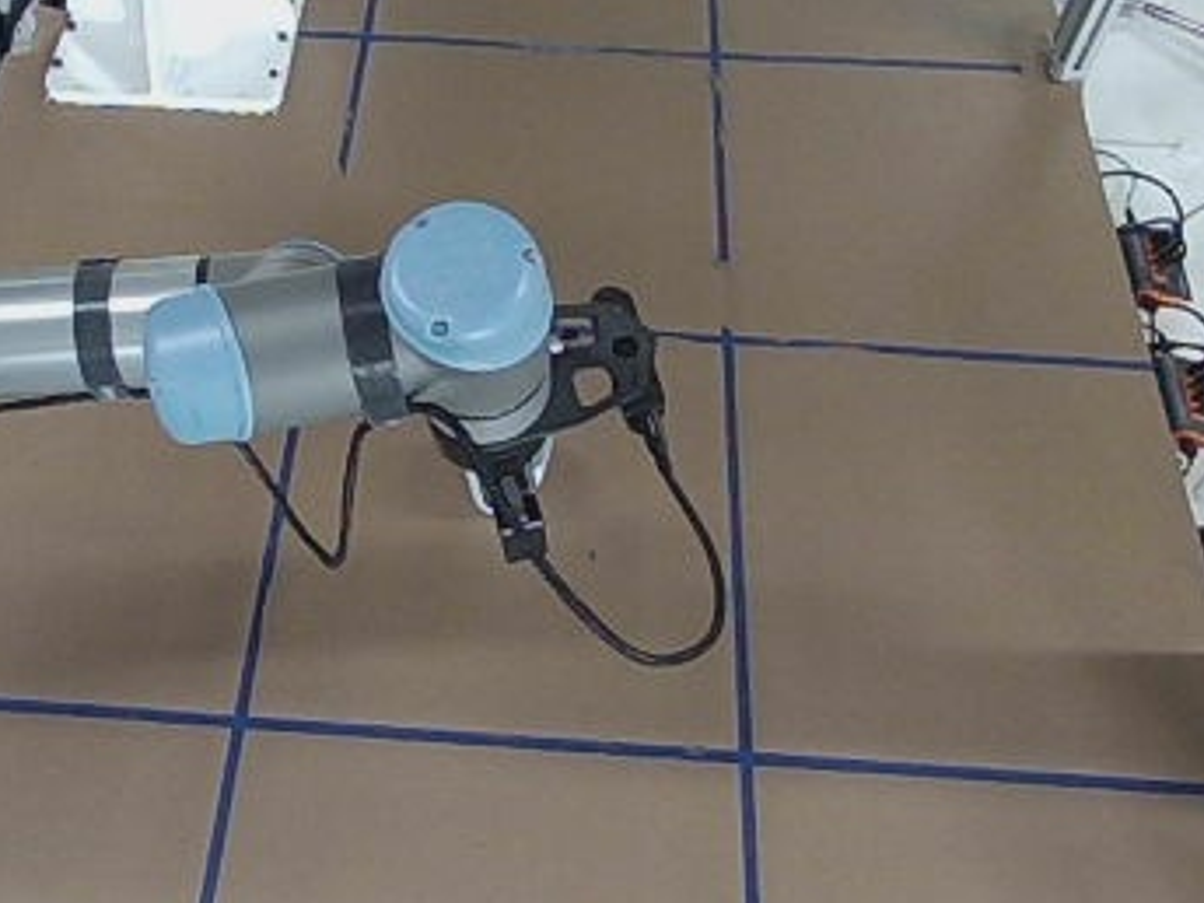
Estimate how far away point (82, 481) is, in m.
1.15
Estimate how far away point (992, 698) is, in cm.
103.4
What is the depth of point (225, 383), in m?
0.60
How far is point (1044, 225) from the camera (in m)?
1.32
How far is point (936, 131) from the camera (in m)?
1.40
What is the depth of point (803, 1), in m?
1.52
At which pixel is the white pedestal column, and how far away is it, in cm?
(166, 1), 137.0 cm
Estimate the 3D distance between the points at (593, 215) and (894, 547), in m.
0.45
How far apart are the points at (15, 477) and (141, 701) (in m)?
0.25
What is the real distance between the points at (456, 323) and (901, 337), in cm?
78.4
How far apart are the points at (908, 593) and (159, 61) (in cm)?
93.5
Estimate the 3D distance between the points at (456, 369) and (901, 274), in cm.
81.1
